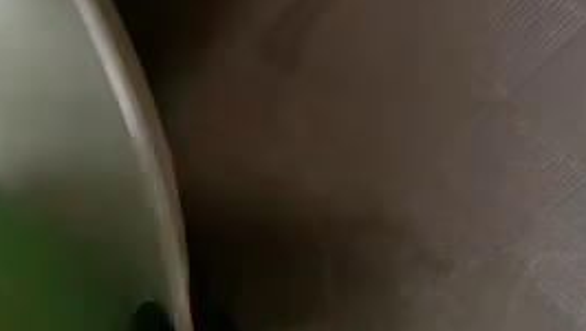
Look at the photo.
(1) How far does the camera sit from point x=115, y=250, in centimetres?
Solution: 10.0
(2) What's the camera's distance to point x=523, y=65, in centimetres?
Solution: 8.3
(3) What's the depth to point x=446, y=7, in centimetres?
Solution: 8.2
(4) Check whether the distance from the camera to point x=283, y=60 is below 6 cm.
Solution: Nope.
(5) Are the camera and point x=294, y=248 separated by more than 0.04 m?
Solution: Yep.
